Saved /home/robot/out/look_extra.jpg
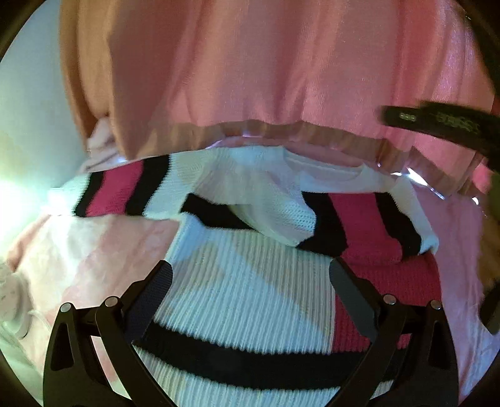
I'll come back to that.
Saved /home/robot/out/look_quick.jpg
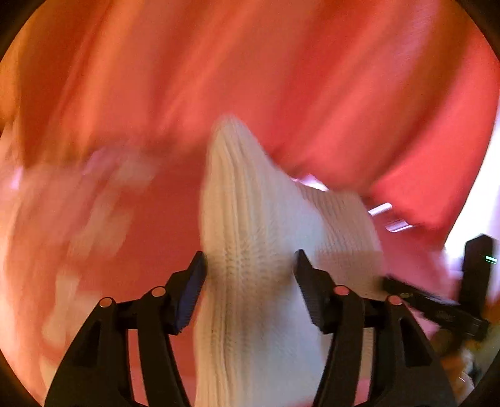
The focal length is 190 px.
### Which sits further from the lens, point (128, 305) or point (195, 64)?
point (195, 64)

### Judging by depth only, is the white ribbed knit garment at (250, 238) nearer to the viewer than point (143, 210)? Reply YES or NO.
YES

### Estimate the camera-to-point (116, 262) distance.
approximately 21.3 centimeters

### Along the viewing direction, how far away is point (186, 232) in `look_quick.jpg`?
approximately 29.5 centimeters

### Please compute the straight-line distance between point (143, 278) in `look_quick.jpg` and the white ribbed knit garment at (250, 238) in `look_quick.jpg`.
approximately 18.2 centimeters

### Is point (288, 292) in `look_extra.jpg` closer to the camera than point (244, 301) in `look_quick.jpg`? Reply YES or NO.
NO

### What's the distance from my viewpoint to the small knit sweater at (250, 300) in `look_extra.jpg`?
approximately 20.0 centimeters

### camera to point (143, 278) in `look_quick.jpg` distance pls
approximately 21.6 centimeters

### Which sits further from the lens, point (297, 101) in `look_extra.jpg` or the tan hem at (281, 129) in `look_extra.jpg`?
the tan hem at (281, 129) in `look_extra.jpg`

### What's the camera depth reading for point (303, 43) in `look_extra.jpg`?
approximately 23.0 centimeters

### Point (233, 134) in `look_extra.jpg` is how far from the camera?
approximately 38.0 centimeters

